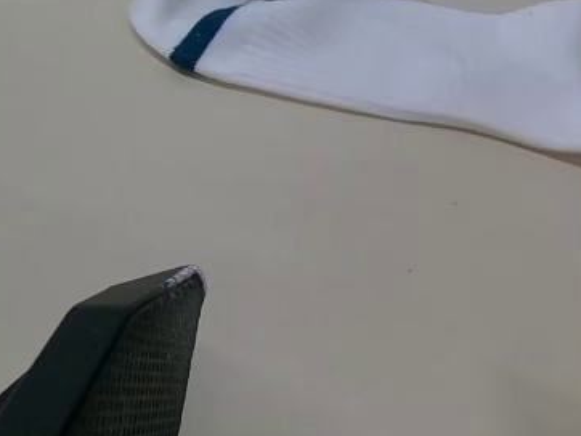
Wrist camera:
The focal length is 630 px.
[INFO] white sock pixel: (464, 56)
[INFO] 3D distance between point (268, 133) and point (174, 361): 10.6 centimetres
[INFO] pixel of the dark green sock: dark green sock not found
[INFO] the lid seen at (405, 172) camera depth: no lid in this image
